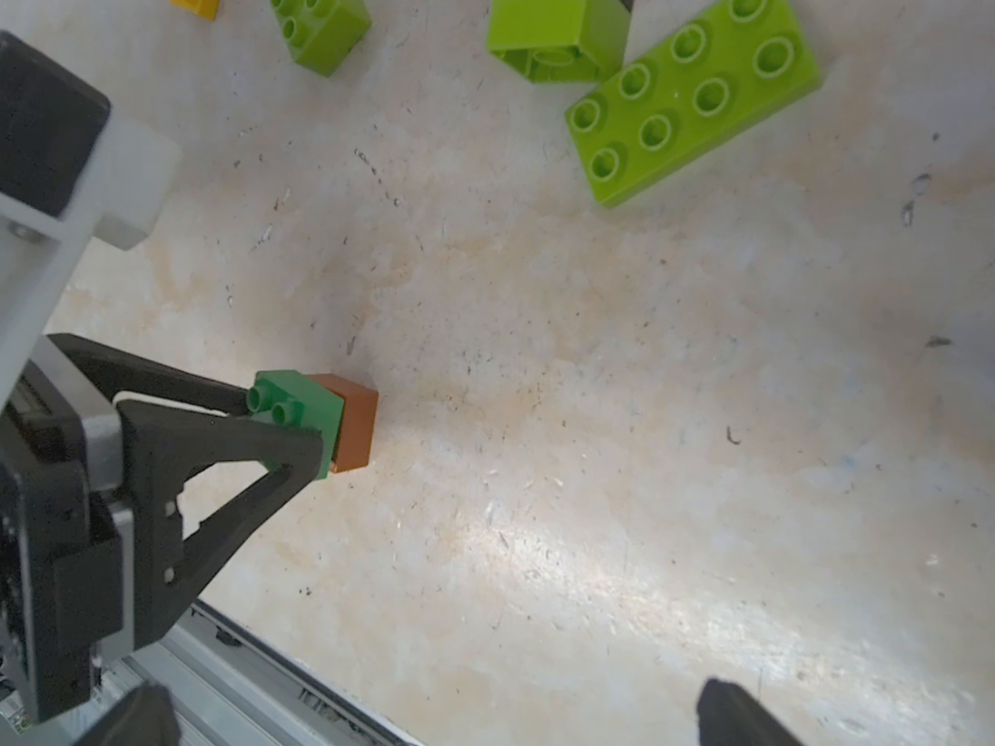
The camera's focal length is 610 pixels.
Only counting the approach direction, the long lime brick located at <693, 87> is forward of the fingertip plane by 12.0 centimeters.
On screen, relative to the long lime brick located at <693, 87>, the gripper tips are lower.
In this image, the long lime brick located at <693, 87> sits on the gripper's right.
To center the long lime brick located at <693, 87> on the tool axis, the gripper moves 6.9 centimeters right and 7.3 centimeters up.
